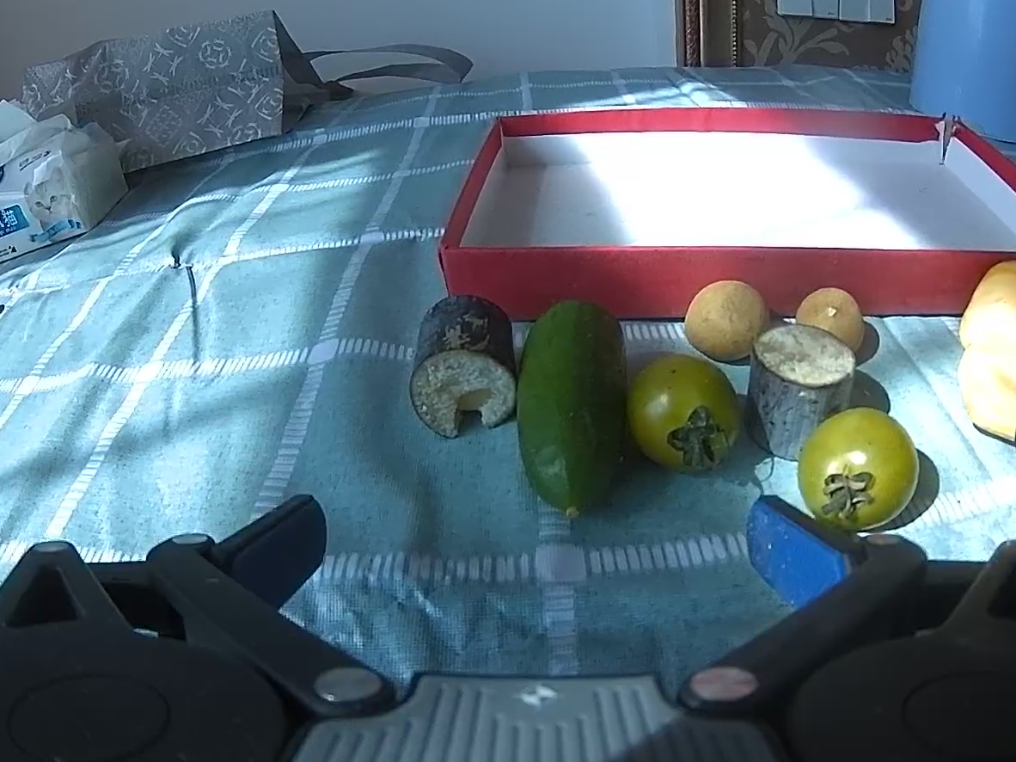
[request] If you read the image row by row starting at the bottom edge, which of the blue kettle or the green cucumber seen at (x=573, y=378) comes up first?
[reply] the green cucumber
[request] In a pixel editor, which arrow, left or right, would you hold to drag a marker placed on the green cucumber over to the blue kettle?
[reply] right
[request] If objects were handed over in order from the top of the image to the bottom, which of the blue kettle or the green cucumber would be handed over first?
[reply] the blue kettle
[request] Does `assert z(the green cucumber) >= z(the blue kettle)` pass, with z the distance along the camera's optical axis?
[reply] no
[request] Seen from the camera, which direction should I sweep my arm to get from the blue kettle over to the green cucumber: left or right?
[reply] left
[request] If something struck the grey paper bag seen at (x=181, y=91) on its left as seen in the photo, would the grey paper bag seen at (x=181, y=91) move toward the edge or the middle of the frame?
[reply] the middle
